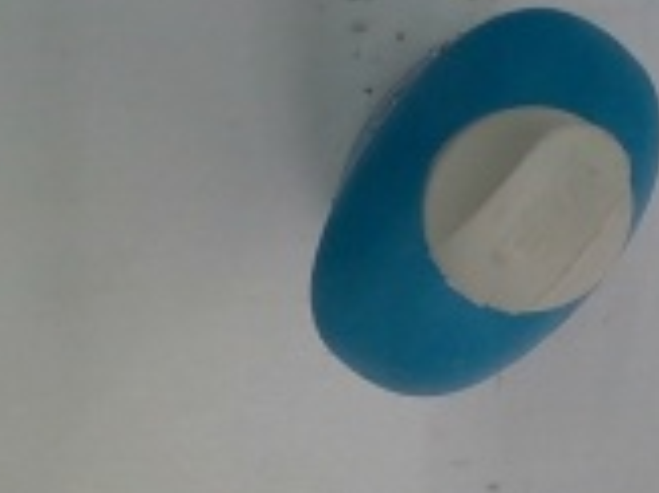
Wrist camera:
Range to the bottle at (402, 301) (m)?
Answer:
0.164 m
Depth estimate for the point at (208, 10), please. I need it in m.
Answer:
0.322 m
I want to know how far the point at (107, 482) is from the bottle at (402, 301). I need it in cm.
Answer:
23.3 cm
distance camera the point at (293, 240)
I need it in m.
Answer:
0.334 m
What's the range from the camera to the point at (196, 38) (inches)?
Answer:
12.7 in
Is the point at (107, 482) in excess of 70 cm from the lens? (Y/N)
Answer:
N
